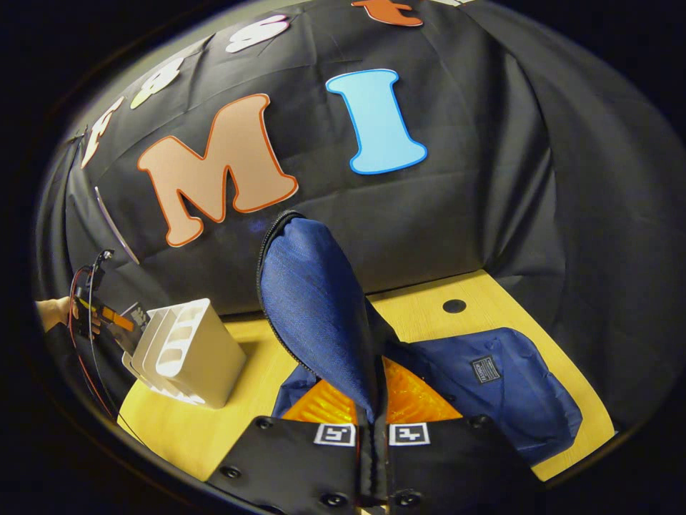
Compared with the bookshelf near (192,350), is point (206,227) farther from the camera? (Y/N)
Y.

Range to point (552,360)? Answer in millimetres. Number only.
262

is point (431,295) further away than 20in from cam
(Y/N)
Y.

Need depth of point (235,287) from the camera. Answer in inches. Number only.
24.9

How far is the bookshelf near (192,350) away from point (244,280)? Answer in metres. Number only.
0.287

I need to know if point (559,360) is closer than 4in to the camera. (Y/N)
N.

